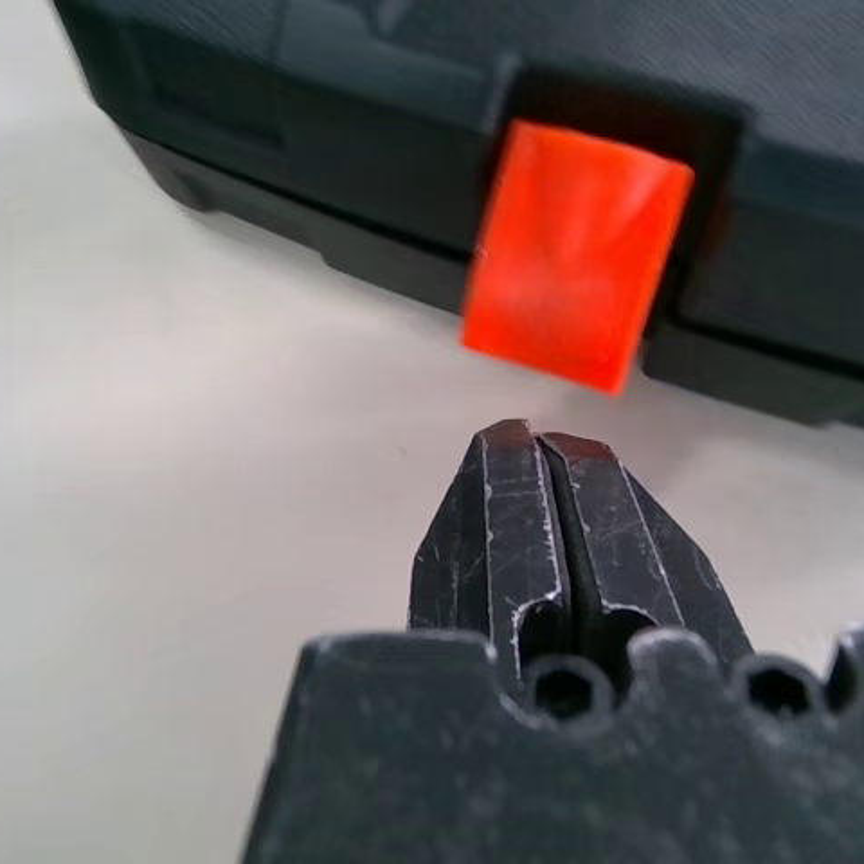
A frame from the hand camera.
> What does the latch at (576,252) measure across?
0.029 m.
